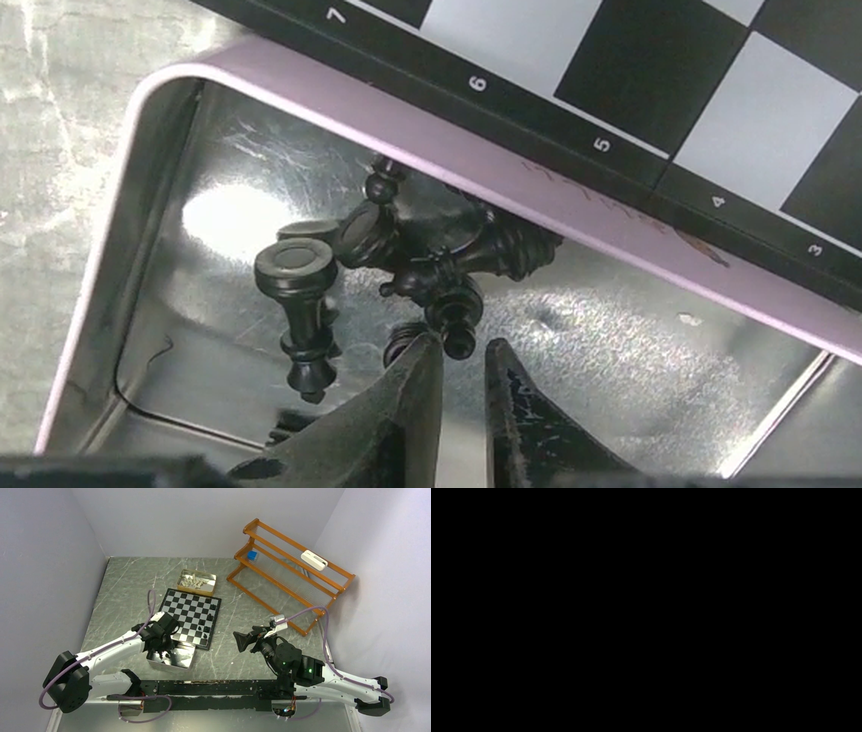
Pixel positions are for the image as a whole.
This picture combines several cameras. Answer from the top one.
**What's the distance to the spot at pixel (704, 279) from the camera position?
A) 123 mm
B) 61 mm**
A

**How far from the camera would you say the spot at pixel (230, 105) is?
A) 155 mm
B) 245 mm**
A

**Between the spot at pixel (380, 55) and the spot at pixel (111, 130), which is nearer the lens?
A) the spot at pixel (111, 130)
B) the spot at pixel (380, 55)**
B

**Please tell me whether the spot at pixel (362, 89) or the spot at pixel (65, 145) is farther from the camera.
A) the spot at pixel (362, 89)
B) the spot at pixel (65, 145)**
B

